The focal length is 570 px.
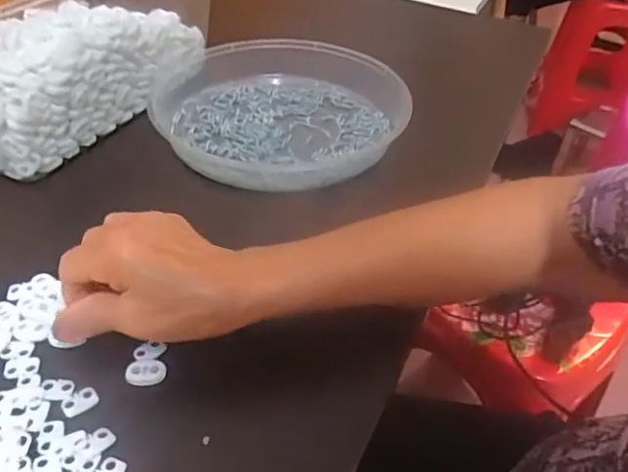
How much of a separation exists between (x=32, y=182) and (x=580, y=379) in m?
0.67

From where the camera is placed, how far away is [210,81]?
0.60 metres

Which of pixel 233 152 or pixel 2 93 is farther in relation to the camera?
pixel 233 152

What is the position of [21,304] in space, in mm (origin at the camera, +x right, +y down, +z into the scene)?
(-186, 44, 365)

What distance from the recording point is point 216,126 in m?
0.54

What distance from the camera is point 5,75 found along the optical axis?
0.45 metres

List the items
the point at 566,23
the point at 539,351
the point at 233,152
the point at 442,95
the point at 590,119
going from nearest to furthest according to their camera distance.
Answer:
the point at 233,152 → the point at 539,351 → the point at 442,95 → the point at 590,119 → the point at 566,23

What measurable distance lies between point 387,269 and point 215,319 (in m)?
0.10

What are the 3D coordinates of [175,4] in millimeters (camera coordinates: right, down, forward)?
(-186, -311, 769)

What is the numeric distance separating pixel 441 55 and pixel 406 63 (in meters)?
0.07

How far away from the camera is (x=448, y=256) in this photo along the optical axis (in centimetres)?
34.2

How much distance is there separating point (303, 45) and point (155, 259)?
1.252ft

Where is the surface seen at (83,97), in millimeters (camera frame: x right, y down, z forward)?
(-192, -116, 477)

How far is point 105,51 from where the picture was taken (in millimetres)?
477

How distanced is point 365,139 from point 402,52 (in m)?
0.48

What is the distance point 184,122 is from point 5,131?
159 mm

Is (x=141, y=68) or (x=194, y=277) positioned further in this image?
(x=141, y=68)

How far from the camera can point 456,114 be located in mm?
1025

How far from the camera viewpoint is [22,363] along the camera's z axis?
336 millimetres

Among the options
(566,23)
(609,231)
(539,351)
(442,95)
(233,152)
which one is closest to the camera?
(609,231)

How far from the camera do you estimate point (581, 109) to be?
1905mm

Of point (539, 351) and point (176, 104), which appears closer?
point (176, 104)

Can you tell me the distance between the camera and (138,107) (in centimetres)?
55.0
